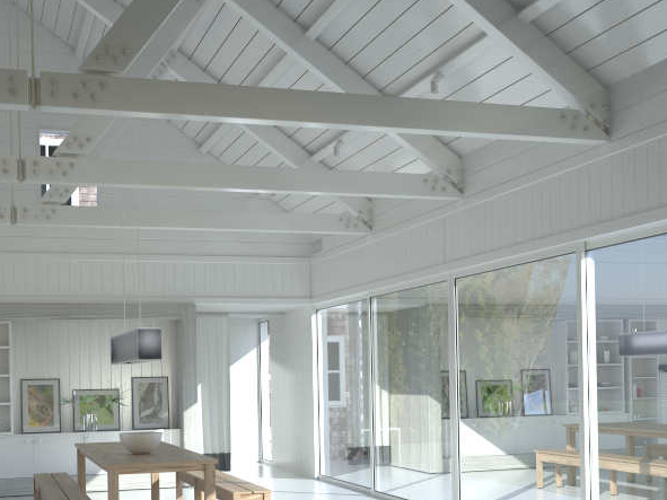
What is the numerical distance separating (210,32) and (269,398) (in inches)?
317

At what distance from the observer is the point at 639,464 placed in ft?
22.9

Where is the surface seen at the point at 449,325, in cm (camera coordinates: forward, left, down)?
(975, -114, 74)

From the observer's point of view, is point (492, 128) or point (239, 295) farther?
point (239, 295)

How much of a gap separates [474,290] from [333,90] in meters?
2.41

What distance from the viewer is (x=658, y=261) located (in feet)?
22.7

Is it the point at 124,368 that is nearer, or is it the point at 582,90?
the point at 582,90

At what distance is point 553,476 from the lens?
792 cm

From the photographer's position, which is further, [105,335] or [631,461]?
[105,335]

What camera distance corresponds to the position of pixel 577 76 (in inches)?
290

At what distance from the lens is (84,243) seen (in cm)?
1285

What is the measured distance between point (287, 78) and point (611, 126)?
3.93m

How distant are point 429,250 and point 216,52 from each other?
307 centimetres

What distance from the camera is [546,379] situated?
8.08 meters

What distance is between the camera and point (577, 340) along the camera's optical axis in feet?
25.3

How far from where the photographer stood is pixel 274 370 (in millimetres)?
15460

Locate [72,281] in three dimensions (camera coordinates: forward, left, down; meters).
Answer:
(12.75, 3.35, 0.41)

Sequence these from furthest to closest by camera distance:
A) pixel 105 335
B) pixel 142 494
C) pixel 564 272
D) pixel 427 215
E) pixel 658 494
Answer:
pixel 105 335 > pixel 142 494 > pixel 427 215 > pixel 564 272 > pixel 658 494

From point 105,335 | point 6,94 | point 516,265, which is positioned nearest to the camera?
point 6,94

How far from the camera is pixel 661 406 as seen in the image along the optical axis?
6.78 metres

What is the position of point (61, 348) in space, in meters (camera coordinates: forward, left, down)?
(12.91, 3.57, 1.28)

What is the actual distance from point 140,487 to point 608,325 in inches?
289

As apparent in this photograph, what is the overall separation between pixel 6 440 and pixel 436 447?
568cm
